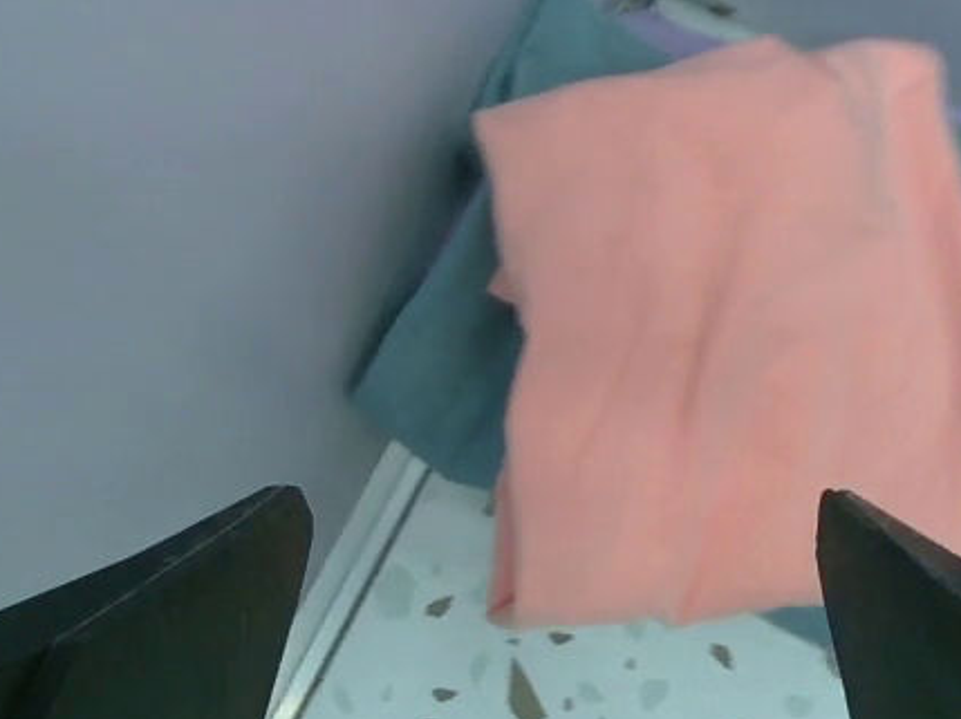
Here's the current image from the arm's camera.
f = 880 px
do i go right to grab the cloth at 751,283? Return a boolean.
True
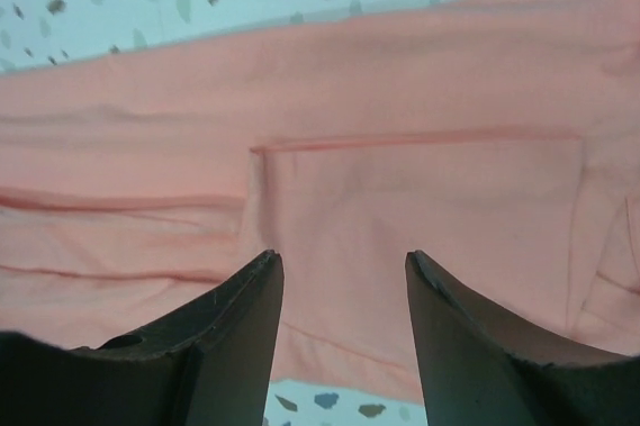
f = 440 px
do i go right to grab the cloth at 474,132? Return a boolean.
True
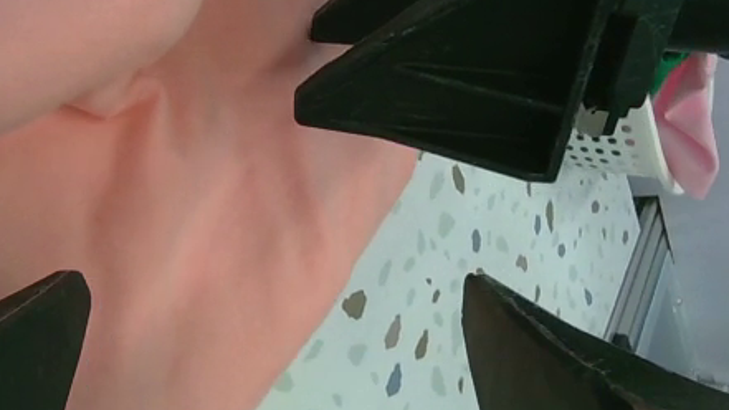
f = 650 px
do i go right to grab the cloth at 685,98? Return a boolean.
True
